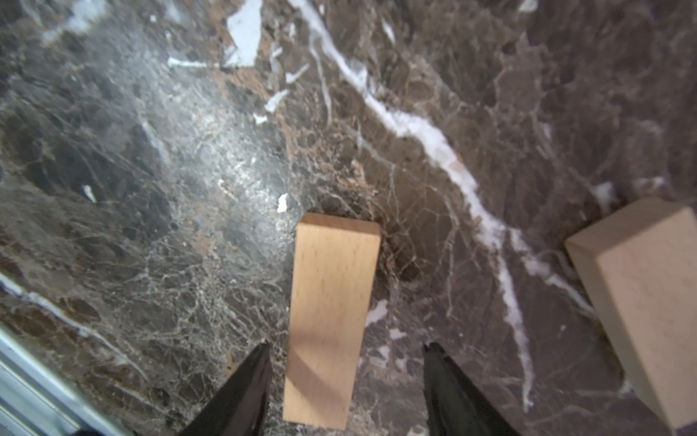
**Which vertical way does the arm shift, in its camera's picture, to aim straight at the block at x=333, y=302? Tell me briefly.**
Up, in its own frame.

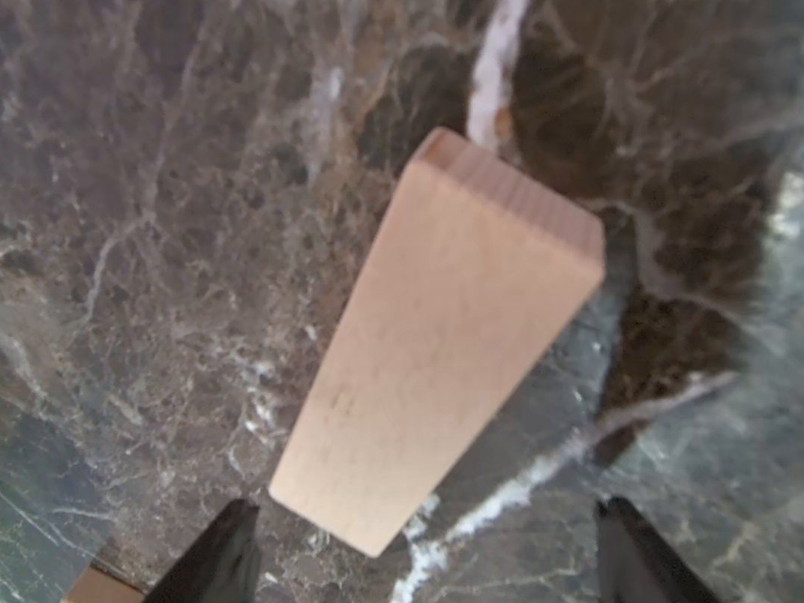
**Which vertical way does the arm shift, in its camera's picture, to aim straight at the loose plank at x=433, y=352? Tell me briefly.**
Up, in its own frame.

